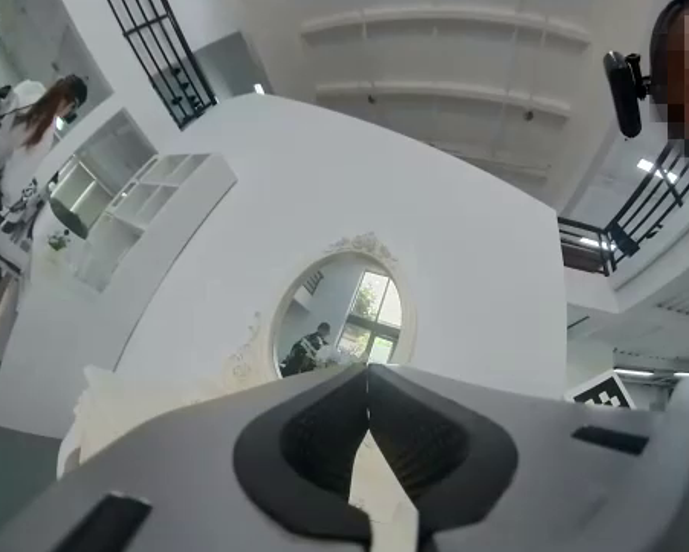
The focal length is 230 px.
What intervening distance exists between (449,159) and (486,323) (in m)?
0.929

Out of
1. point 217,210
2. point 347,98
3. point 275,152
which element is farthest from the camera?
point 347,98

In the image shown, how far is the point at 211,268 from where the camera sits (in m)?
1.104

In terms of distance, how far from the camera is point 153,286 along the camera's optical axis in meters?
1.108

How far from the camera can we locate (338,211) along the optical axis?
1092 mm

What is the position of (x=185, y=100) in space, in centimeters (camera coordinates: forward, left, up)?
(246.2, 236.9, 244.8)

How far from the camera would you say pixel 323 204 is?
3.745ft

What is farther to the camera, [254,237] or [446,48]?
[446,48]

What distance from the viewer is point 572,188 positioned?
2.979 m

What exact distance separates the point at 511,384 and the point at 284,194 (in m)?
1.347

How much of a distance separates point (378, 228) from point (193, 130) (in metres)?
2.883

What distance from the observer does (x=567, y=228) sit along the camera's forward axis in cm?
270.5

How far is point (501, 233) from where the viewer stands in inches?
33.45

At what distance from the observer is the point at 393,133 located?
133.8cm

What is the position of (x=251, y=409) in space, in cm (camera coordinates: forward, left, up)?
(7.3, 3.2, -4.6)

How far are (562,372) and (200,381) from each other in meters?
1.298

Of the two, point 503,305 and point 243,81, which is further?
point 243,81

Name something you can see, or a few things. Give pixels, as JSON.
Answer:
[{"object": "mirror", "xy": [336, 315]}]
